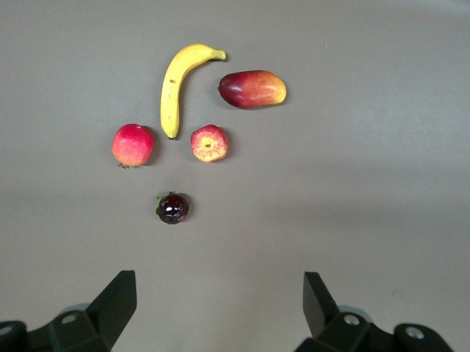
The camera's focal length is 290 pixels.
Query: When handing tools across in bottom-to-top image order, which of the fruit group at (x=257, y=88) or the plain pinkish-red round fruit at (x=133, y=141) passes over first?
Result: the plain pinkish-red round fruit
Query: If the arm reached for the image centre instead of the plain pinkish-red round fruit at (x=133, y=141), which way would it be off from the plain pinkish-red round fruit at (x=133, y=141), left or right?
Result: right
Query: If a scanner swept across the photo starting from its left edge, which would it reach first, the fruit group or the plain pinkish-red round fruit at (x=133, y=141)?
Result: the plain pinkish-red round fruit
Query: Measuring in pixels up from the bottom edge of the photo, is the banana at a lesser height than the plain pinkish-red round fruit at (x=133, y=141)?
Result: no
